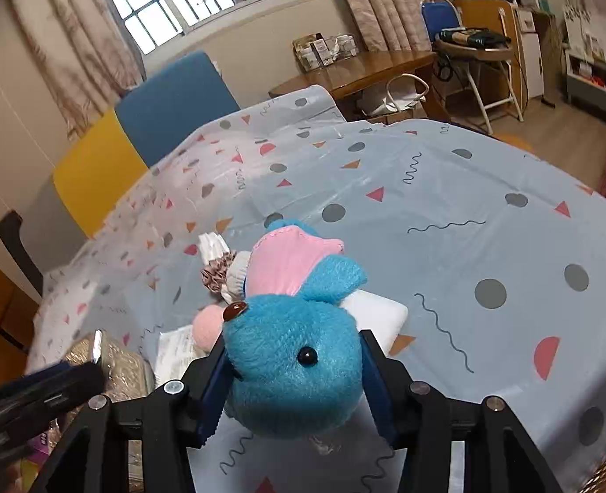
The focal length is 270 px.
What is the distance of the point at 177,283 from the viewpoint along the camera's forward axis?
38.1cm

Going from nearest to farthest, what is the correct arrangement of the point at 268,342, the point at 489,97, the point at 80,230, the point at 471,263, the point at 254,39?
the point at 268,342 → the point at 471,263 → the point at 80,230 → the point at 254,39 → the point at 489,97

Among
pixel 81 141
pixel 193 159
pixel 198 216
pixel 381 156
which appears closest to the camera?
pixel 381 156

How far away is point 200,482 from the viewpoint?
16.6cm

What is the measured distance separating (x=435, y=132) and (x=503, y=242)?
25.2cm

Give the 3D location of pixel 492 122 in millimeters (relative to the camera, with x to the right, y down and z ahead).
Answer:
(1119, -750, 1190)

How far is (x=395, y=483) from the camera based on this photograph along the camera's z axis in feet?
0.413

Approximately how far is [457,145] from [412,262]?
9.20 inches

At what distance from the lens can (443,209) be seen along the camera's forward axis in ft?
0.915

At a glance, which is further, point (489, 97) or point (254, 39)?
point (489, 97)

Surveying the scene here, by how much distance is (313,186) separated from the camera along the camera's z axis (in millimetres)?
411

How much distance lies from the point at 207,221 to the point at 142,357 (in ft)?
0.794

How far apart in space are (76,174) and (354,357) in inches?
43.69

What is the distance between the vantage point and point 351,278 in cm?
13.1

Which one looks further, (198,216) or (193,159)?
(193,159)

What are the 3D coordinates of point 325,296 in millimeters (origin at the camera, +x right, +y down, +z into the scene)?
(11, 24, 127)

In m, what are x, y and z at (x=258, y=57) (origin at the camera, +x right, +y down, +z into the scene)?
(-0.191, -0.858, 0.992)

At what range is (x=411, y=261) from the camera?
254mm

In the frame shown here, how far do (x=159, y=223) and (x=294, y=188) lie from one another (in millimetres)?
337

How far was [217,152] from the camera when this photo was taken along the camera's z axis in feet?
1.865

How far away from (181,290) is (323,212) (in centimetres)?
23.4

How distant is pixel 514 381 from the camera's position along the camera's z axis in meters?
0.137

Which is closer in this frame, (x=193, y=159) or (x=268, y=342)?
(x=268, y=342)
